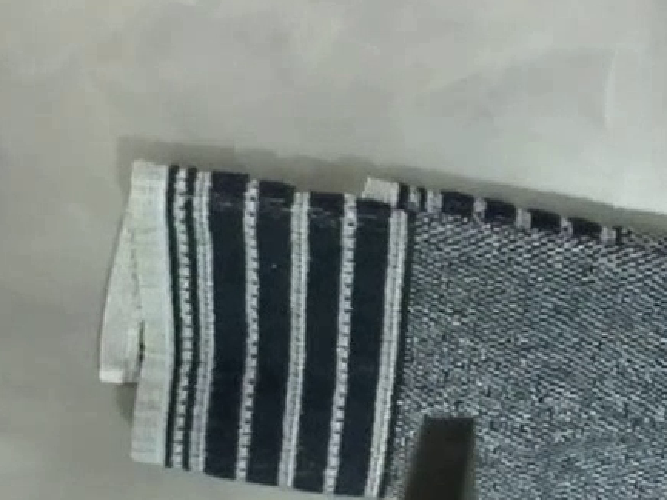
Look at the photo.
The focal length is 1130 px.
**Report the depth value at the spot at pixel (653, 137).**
470 millimetres

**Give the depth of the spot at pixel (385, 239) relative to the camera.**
466 millimetres

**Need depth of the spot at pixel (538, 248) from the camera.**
464 millimetres

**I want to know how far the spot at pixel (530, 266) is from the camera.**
467 millimetres

